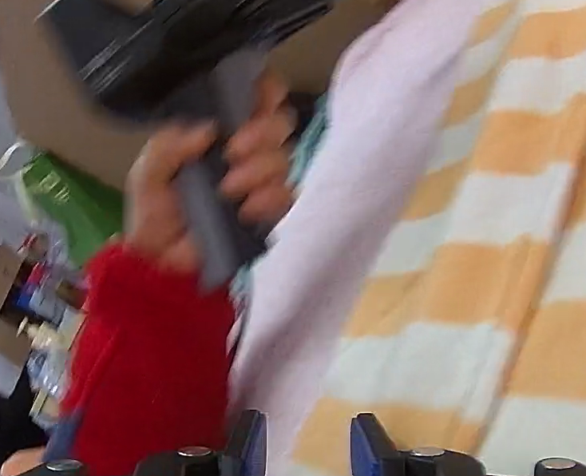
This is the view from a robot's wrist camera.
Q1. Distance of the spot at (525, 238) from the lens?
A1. Around 6.5 in.

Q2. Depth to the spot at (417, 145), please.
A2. Around 12.0 in.

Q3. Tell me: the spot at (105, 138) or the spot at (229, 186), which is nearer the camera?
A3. The spot at (229, 186).

